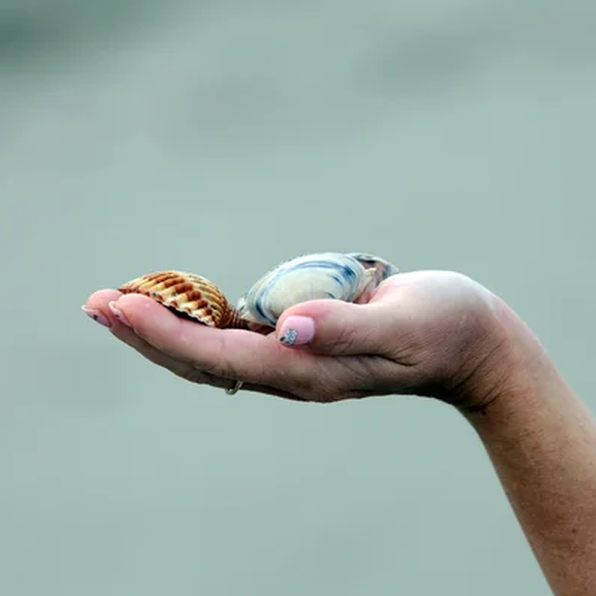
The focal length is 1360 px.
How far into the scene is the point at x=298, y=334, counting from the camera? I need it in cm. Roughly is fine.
46 centimeters.

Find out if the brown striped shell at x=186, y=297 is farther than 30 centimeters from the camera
Yep.

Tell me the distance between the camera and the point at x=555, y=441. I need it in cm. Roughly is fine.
53 centimeters.

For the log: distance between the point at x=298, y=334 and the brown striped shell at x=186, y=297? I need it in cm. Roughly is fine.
9 centimeters.

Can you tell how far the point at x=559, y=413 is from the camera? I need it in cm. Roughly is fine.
54 centimeters.

